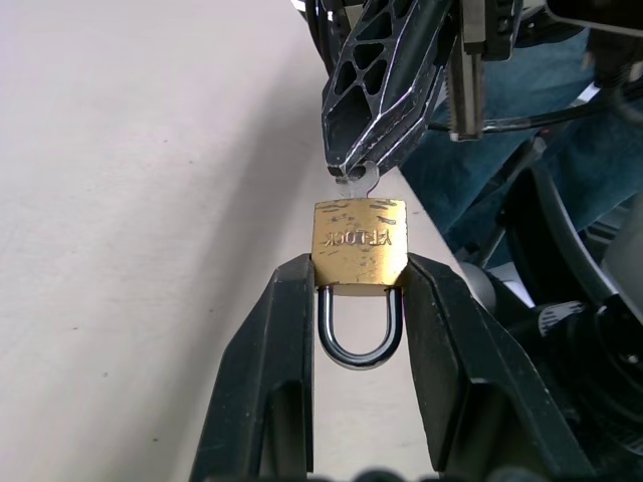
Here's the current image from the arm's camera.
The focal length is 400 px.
Order the brass padlock at (359, 239) and the spot at pixel (473, 380) by distance to the camera: which is closest?
Should be the spot at pixel (473, 380).
What's the distance to the small silvery key at (359, 180) from the camera position (cm)?
Looks like 10.1 cm.
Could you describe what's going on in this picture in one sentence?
Black gripper jaws hold a brass-coloured padlock upside down above a pale surface while another black gripper holds a key at its keyhole end.
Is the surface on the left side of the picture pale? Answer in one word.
Yes
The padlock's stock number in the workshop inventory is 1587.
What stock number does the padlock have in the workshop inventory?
It's 1587.
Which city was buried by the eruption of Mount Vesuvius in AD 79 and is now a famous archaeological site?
Pompeii
Roughly how far is the spot at pixel (580, 383) from the brass padlock at (359, 239) in the actual scene (cm)?
28.2 cm
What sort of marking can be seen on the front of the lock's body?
It has raised or stamped lettering that appears upside down, along with some dark scuff marks.
